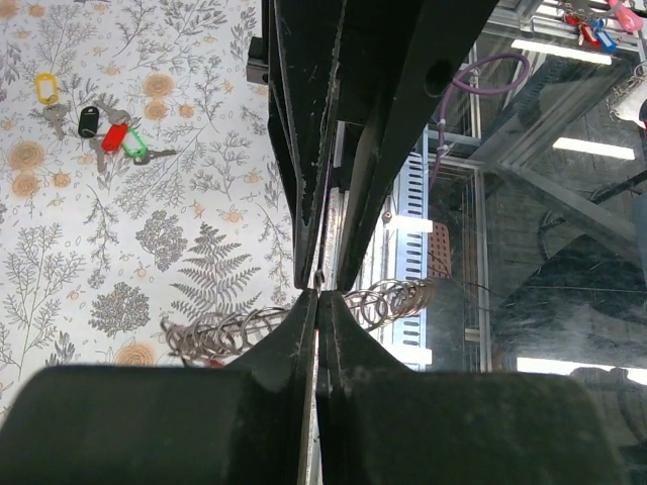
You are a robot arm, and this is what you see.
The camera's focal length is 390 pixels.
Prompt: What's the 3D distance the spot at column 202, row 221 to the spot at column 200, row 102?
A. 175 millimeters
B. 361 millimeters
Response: A

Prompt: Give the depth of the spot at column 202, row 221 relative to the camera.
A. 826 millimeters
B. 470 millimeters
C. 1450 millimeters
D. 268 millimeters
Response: B

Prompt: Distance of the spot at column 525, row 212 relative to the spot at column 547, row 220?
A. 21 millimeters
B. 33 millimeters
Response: B

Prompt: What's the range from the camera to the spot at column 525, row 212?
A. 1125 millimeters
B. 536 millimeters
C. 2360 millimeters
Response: B

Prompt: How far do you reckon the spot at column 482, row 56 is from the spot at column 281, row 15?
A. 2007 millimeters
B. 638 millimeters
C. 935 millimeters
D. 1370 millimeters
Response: B

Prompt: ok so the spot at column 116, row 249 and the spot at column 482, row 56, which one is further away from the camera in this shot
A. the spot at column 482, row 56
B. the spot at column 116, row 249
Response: A

